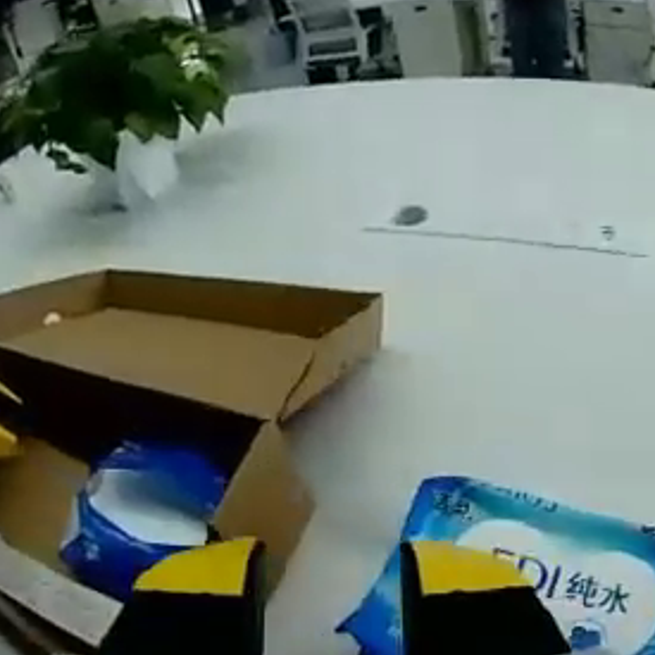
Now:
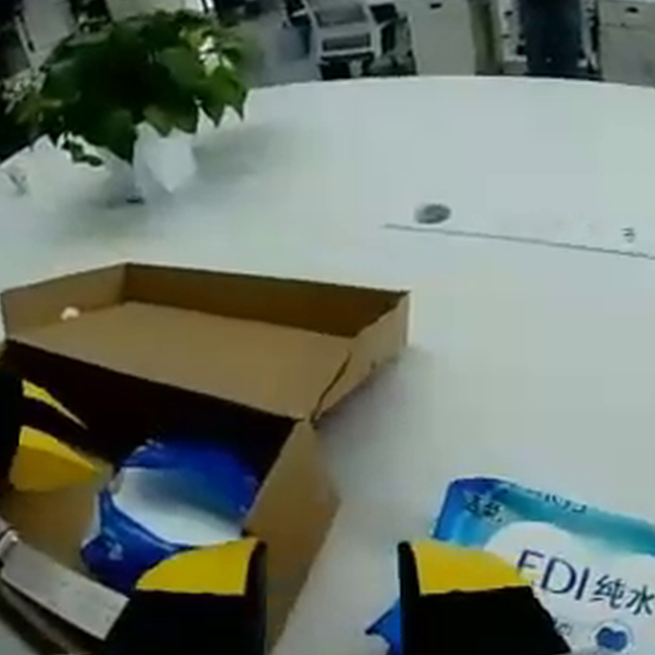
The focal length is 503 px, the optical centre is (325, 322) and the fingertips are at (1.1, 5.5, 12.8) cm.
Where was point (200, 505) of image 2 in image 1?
[170, 504]
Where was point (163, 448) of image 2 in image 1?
[139, 450]
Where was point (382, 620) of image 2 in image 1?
[351, 619]
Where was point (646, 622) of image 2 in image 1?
[621, 621]
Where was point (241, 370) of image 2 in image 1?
[212, 372]
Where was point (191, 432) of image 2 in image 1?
[165, 434]
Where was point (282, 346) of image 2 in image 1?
[250, 348]
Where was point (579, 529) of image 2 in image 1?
[550, 528]
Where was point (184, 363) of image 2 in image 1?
[158, 366]
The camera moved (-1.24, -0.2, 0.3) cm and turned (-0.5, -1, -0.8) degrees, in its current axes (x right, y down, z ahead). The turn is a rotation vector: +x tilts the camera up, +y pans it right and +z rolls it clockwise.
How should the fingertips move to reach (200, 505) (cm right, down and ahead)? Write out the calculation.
Match in image 1: (170, 504)
Lens distortion: too large to triangulate
Depth ≈ 26.1 cm
Right of the camera ≈ -6.9 cm
Down from the camera ≈ 10.2 cm
From the fingertips = (right, down, depth) - fingertips = (-6.9, 10.2, 26.1) - (1.1, 5.5, 12.8) = (-8.0, 4.7, 13.3) cm
Between the fingers? no
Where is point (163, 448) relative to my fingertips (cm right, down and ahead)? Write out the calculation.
Match in image 1: (139, 450)
Lens distortion: too large to triangulate
Depth ≈ 29.3 cm
Right of the camera ≈ -10.1 cm
Down from the camera ≈ 7.9 cm
From the fingertips = (right, down, depth) - fingertips = (-10.1, 7.9, 29.3) - (1.1, 5.5, 12.8) = (-11.2, 2.4, 16.5) cm
Between the fingers? no
